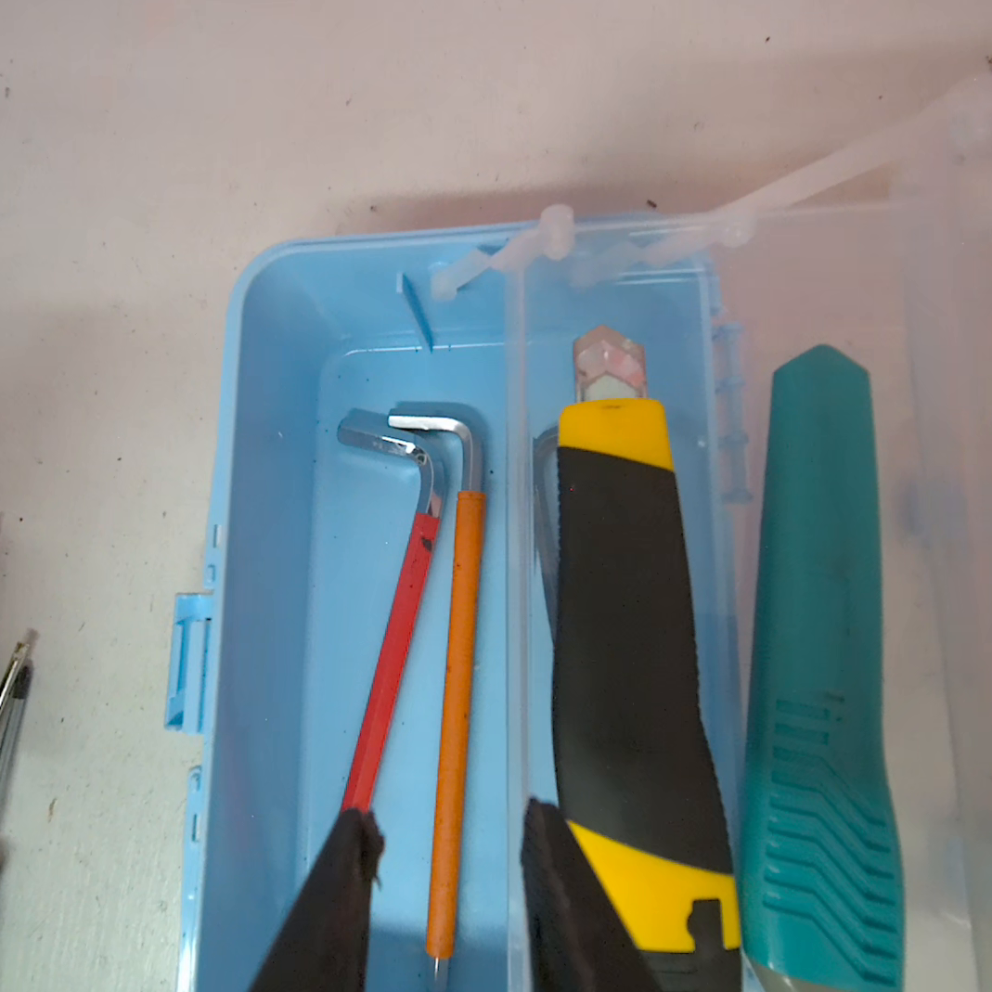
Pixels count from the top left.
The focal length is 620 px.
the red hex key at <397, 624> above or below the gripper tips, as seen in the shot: Above.
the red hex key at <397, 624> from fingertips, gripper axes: Left: 0.013 m / down: 0.069 m / forward: 0.135 m.
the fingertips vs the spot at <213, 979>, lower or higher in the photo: Higher.
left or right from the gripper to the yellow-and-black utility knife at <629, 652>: Right.
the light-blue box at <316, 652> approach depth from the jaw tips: 0.139 m.
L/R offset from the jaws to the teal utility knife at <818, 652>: Right: 0.093 m.
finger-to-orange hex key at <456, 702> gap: 0.146 m.
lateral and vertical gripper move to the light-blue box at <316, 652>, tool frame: Left: 0.047 m / down: 0.085 m.
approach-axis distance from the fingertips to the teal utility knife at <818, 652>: 0.054 m.
